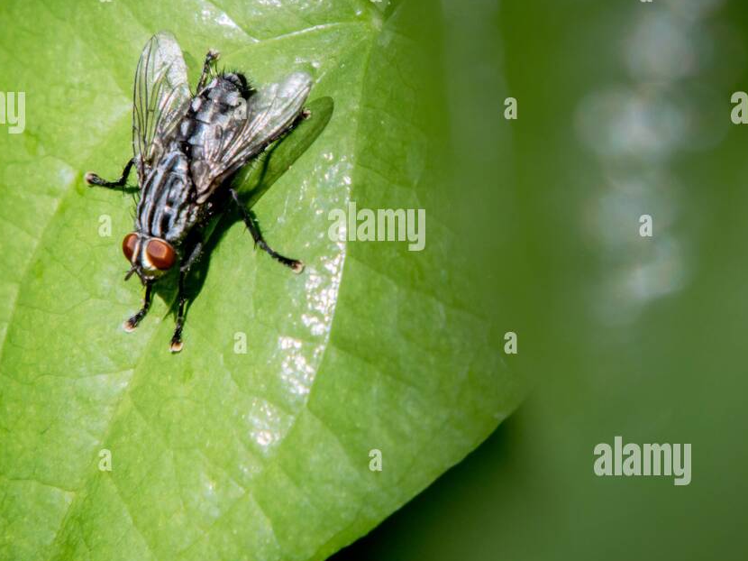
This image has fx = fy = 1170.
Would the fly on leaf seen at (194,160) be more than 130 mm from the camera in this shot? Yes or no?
no

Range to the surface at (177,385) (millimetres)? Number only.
48

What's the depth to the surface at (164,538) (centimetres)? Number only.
4.7

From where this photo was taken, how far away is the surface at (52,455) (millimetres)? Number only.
49

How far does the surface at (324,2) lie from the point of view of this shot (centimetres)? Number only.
4.9

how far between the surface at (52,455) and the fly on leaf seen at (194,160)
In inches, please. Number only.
0.7

